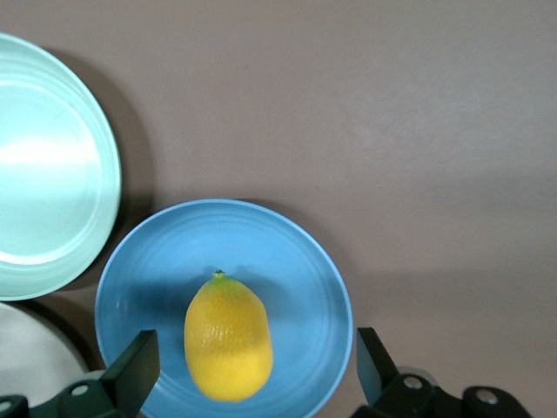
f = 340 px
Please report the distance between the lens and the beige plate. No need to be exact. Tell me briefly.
0.28 m, roughly.

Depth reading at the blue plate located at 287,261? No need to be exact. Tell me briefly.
Estimated at 0.26 m.

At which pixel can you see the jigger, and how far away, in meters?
I'd need a view that shows the jigger, and this one doesn't.

